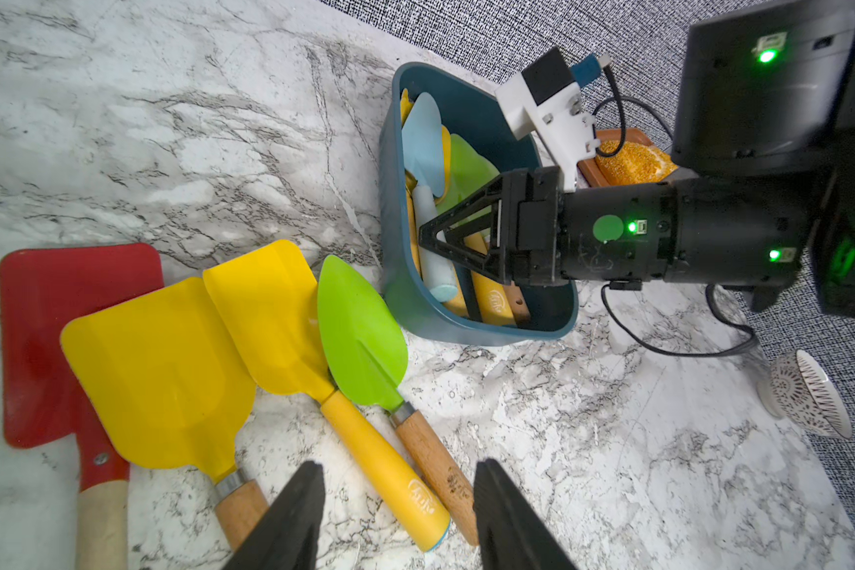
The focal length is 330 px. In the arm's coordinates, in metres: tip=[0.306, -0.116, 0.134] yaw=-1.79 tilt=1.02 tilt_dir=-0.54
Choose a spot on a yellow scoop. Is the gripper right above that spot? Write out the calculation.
Yellow scoop: pixel (155, 363)
Where the gripper would land: (300, 471)
Offset right in the picture ≈ -0.083 m
Offset up in the picture ≈ 0.047 m
Picture right, in the arm's axes = (cos(yaw), sin(yaw)) = (cos(-1.79), sin(-1.79)) = (-0.217, -0.976)
Picture up, in the arm's axes = (-sin(yaw), cos(yaw)) = (0.976, -0.217)
Move = offset right × picture right + offset up × picture up = -0.083 × (-0.217, -0.976) + 0.047 × (0.976, -0.217) = (0.064, 0.071) m
Goal = tip + move = (0.306, -0.116) + (0.064, 0.071) = (0.370, -0.045) m
Length of the move = √(0.064² + 0.071²) = 0.096 m
Lined up (within 0.02 m)? 0.096 ≥ 0.02, so no
